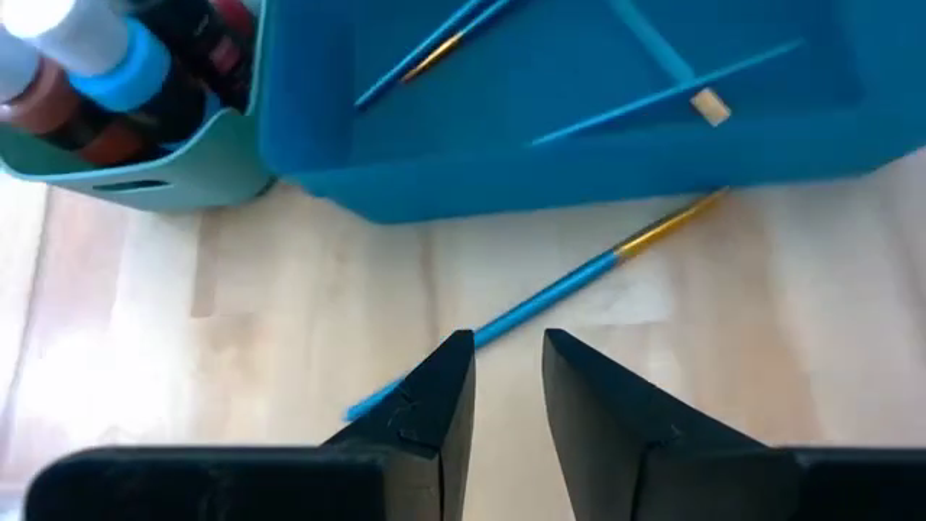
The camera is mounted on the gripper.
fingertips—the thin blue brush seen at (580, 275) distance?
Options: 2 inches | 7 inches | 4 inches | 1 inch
4 inches

